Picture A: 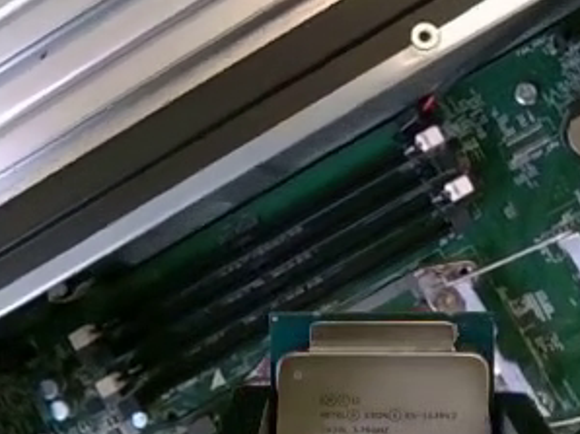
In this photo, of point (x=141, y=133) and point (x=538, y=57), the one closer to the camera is point (x=141, y=133).
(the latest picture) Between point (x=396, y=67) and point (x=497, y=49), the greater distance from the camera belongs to point (x=497, y=49).
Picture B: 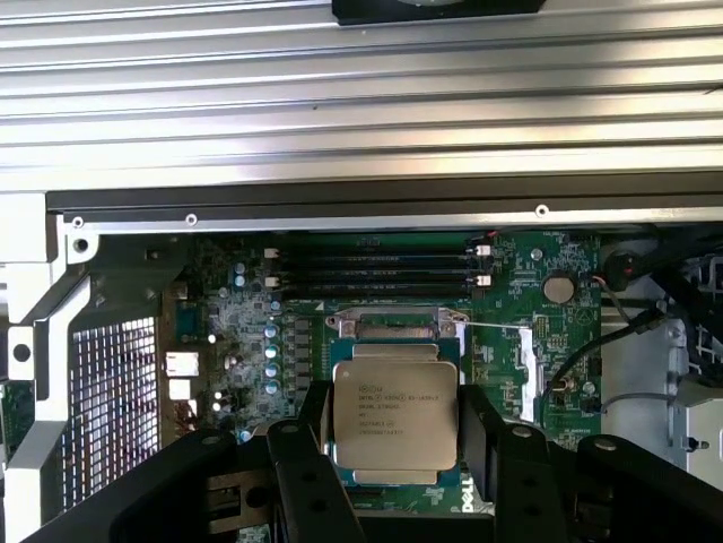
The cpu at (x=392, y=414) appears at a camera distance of 13.7 cm.
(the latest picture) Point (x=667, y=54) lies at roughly 32.4 cm from the camera.
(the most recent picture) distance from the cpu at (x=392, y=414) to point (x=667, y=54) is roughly 35.3 cm
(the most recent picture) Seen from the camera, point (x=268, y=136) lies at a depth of 35.3 cm.
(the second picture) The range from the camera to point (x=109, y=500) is 7.6 cm.
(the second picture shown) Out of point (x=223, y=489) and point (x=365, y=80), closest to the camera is point (x=223, y=489).
